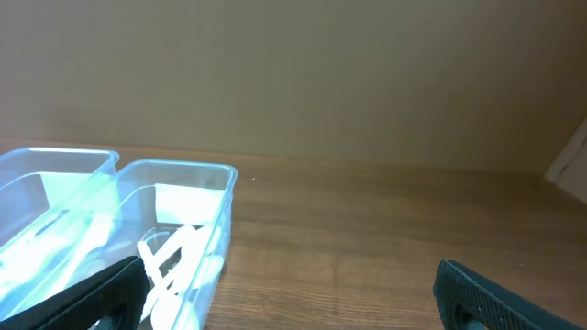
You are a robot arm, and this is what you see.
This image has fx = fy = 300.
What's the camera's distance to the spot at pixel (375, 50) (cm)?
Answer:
52.8 centimetres
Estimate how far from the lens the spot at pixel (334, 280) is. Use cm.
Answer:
33.9 centimetres
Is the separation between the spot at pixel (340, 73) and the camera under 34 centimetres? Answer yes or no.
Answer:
no
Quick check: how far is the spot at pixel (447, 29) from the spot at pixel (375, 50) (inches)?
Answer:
4.8 inches
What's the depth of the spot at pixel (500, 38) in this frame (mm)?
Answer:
511 millimetres
